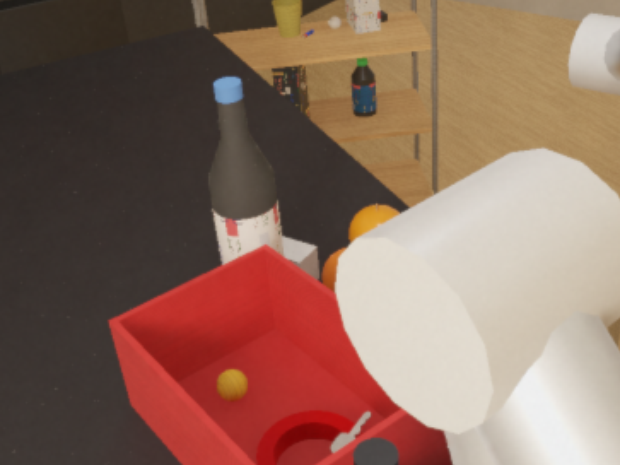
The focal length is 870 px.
Operator: Which sits in front relative to the camera, the spot at (185, 400) or the spot at (458, 204)?
Robot: For the spot at (185, 400) versus the spot at (458, 204), closer to the camera is the spot at (458, 204).
Operator: please estimate depth for the spot at (245, 397)
Robot: The picture puts the spot at (245, 397) at a depth of 37.5 in.
Operator: Where along the depth axis is the spot at (246, 344), counting from the camera?
Robot: Measured from the camera, the spot at (246, 344) is 40.4 in away.
Operator: quick q: the spot at (335, 192) under 90 in from the cam? (yes/no)
Robot: yes
